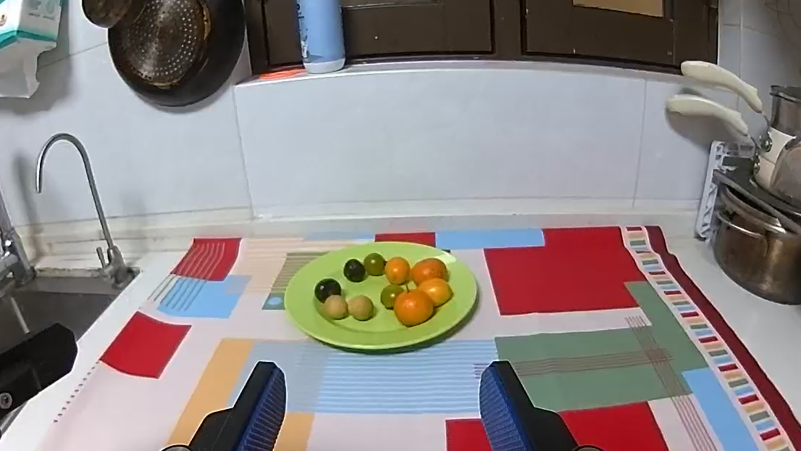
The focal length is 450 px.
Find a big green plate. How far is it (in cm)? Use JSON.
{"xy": [382, 333], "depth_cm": 45.1}
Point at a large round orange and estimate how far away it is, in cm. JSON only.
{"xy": [413, 307], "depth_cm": 44.8}
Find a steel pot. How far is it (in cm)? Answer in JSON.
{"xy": [760, 254], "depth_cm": 42.7}
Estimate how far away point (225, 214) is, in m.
0.663
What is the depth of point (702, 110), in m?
0.474
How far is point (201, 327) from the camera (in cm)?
48.5
